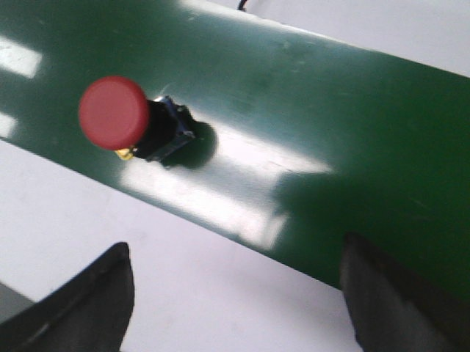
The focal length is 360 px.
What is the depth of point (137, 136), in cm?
15.0
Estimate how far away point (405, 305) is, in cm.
7.7
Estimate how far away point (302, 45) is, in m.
0.237
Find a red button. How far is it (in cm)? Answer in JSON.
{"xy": [113, 110], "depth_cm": 14.9}
